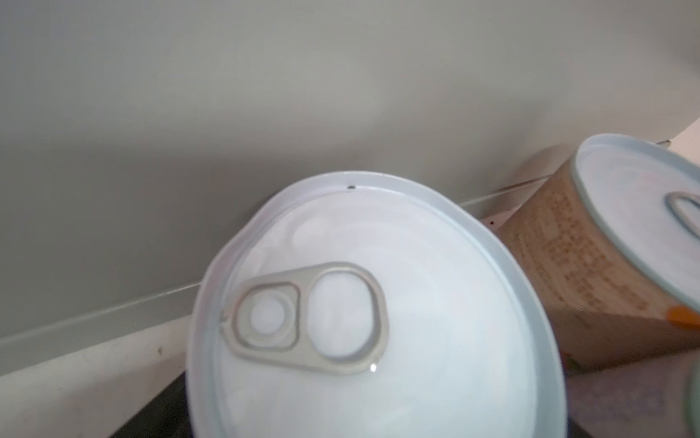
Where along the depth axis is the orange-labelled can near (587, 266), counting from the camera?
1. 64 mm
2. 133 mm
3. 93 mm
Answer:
3
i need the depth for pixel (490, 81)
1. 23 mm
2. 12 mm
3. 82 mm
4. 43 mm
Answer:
3
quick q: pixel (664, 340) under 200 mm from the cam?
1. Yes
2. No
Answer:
1
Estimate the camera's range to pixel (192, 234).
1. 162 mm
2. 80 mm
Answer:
2
